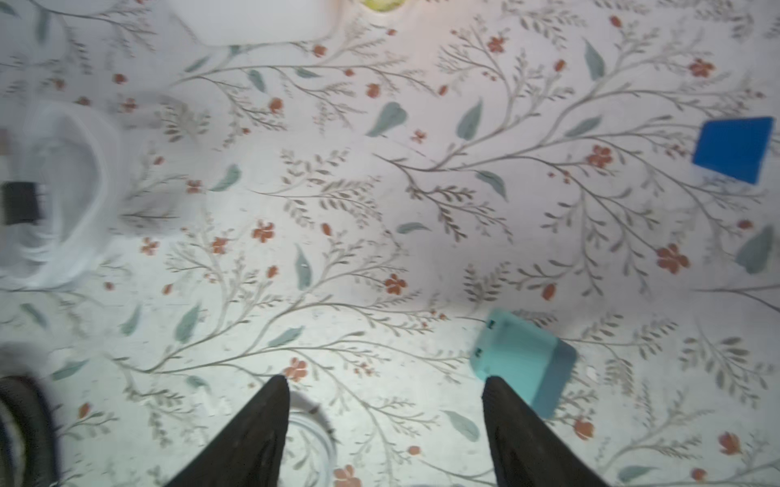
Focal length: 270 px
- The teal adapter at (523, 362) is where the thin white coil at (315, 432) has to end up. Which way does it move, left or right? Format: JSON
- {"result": "right"}
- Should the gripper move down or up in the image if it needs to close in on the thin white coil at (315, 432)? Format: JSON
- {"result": "down"}
